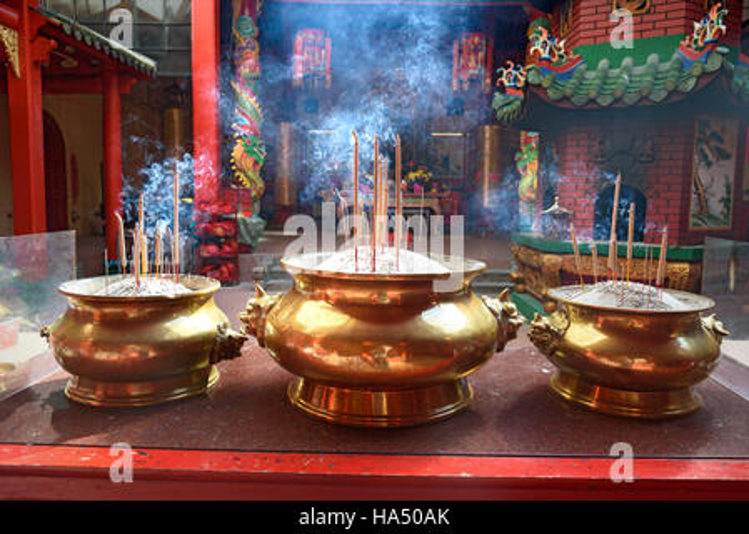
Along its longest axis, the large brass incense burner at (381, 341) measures 0.5 metres.
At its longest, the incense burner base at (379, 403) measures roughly 0.3 metres.
